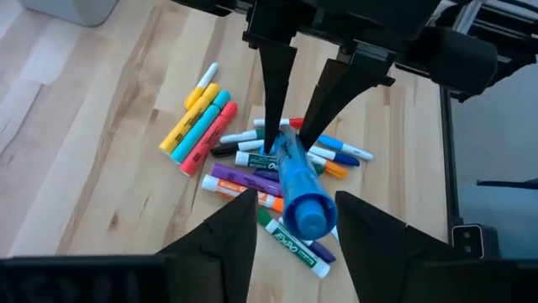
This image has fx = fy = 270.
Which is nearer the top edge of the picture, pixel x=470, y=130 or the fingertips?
Pixel x=470, y=130.
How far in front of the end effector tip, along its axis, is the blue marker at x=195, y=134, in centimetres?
About 24.5cm.
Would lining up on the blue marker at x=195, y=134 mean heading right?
No.
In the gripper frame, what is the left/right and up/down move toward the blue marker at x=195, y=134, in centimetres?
11.0cm left, then 4.1cm down.
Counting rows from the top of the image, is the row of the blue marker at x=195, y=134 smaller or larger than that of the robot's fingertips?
Smaller.
